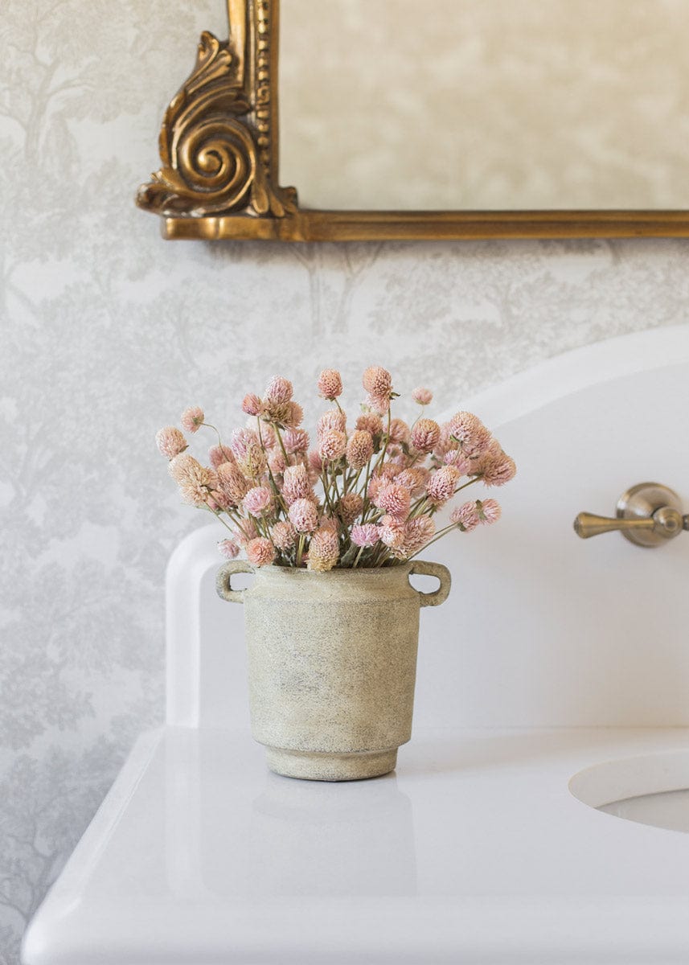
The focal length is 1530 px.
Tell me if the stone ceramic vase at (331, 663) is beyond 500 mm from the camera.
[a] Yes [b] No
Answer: [a]
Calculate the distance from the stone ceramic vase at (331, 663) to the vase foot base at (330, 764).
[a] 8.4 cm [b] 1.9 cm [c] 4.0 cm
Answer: [a]
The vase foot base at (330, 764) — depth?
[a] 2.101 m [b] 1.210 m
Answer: [b]
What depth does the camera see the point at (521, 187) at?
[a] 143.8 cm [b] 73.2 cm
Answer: [a]
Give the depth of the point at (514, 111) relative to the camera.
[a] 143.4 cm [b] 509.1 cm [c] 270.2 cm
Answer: [a]
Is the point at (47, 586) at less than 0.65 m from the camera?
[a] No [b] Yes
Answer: [a]
